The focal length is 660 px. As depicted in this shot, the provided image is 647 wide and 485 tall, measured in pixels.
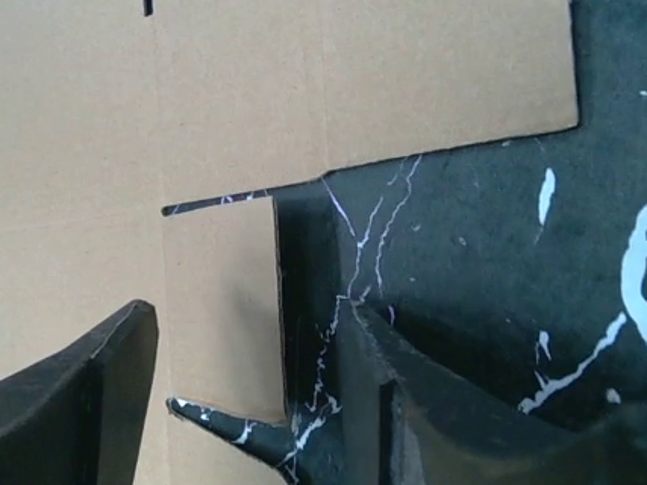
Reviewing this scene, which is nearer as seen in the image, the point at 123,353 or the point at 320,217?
the point at 123,353

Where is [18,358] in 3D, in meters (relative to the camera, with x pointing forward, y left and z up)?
(0.259, 0.124, -0.047)

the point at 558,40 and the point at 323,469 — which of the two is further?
the point at 323,469

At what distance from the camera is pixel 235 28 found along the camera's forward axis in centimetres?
17.8

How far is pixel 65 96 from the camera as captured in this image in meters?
0.235

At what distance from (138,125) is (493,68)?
118 millimetres

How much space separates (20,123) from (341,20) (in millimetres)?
161

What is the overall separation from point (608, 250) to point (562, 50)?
0.124ft

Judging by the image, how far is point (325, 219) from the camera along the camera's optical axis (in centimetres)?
16.0

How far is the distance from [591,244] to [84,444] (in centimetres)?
9.2

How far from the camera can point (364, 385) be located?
0.108 metres

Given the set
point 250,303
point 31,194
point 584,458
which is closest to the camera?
point 584,458

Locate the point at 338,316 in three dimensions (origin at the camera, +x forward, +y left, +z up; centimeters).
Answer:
(15.8, -0.3, -1.8)

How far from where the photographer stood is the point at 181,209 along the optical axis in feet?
0.637

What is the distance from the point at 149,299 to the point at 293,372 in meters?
0.061

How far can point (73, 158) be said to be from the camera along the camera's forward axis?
0.757 feet

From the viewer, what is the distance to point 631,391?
0.118m

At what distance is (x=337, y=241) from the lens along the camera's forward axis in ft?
0.519

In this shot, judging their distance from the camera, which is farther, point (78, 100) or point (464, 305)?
point (78, 100)

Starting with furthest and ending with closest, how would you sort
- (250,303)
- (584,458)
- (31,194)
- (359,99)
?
(31,194) > (250,303) > (359,99) > (584,458)

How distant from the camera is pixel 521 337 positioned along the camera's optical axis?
0.428ft

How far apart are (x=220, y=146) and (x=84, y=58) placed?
0.081 meters

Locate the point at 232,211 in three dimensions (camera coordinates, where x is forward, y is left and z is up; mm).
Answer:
(180, 25, 9)
